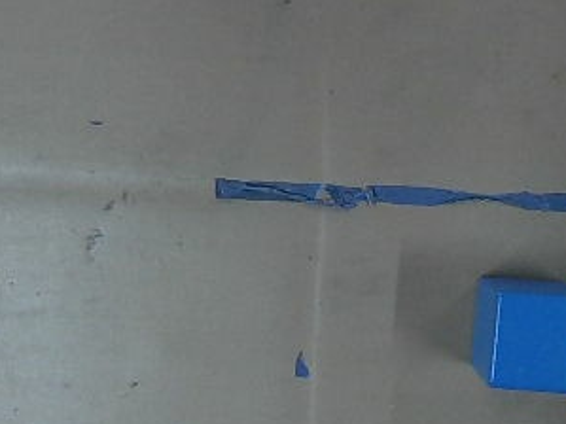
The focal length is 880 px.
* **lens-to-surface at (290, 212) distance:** 474 millimeters.
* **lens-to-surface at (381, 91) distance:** 468 millimeters.
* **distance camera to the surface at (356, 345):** 478 millimeters.
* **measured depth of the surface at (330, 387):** 480 millimeters.
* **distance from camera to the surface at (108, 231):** 476 millimeters.
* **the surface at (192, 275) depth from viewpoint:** 477 millimeters.
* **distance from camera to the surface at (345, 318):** 477 millimeters.
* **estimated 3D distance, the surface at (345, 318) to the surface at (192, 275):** 87 millimeters.
